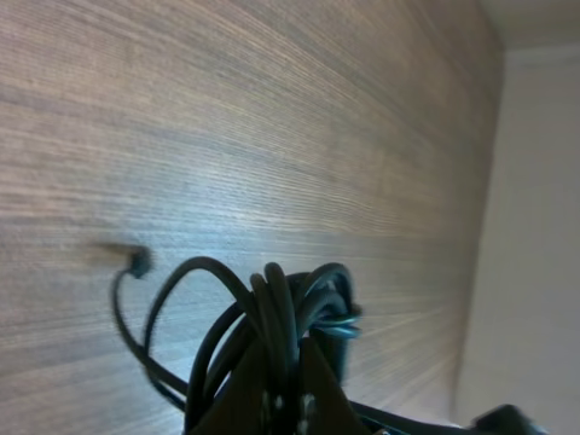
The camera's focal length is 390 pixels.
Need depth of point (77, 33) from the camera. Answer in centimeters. approx. 19.6 cm
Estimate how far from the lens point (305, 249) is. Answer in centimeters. approx. 35.7 cm
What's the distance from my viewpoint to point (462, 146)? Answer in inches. approx. 25.5 in
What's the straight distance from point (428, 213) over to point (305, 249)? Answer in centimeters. approx. 28.2 cm
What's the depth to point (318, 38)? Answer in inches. approx. 13.4 in
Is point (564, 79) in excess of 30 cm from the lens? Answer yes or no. yes
